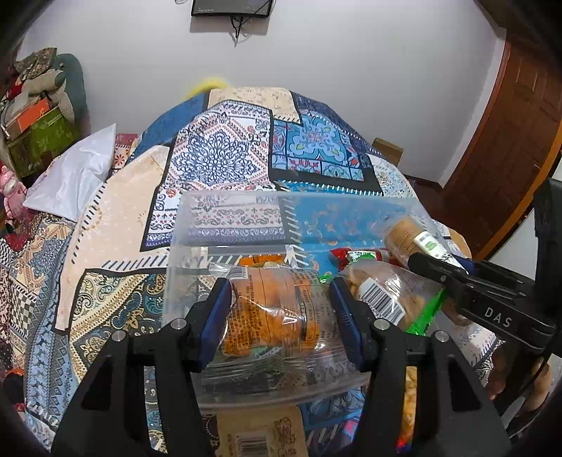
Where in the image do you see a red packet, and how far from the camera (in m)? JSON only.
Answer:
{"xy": [355, 253], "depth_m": 0.214}

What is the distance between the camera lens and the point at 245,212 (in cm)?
25.8

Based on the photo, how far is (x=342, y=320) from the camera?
89 mm

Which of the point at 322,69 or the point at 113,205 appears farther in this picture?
the point at 322,69

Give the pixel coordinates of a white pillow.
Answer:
(74, 176)

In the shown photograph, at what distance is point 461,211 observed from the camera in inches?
57.11

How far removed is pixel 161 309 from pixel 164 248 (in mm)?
70

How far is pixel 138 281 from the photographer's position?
17.7cm

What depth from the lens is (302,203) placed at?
28.3 cm

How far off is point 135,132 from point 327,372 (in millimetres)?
1534

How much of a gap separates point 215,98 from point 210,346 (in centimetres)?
47.7

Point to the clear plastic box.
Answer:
(246, 218)

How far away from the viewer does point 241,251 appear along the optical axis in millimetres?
223

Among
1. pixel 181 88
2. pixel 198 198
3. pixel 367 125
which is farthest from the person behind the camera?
pixel 367 125

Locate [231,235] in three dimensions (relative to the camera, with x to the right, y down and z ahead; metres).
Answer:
(-0.055, 0.009, 0.233)

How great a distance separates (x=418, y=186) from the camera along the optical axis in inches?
69.19

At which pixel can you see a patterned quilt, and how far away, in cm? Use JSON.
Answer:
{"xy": [225, 158], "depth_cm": 33.9}

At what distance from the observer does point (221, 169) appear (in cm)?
32.8

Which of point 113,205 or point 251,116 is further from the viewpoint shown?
point 251,116

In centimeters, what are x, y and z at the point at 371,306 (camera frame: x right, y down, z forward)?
(5.4, 4.8, 11.7)

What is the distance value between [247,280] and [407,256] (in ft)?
0.439

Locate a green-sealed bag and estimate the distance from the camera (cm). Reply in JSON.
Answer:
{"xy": [386, 295], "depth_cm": 11.9}

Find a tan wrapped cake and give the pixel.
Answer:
[260,436]
